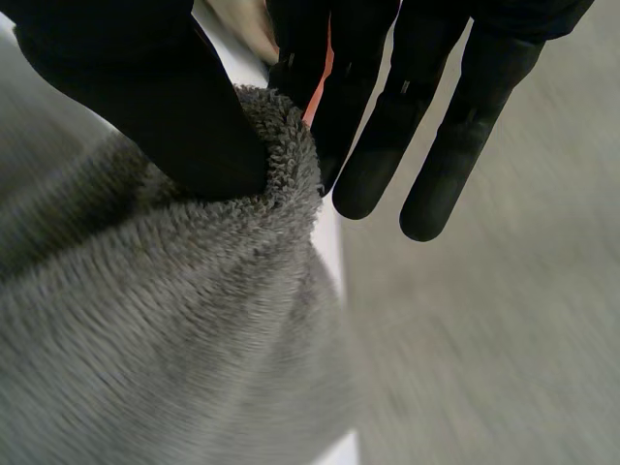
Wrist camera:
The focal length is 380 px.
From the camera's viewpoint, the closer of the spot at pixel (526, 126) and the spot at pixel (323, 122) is the spot at pixel (323, 122).
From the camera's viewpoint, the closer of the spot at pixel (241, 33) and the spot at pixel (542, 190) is the spot at pixel (241, 33).
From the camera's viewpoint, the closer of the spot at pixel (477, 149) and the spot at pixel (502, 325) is the spot at pixel (477, 149).
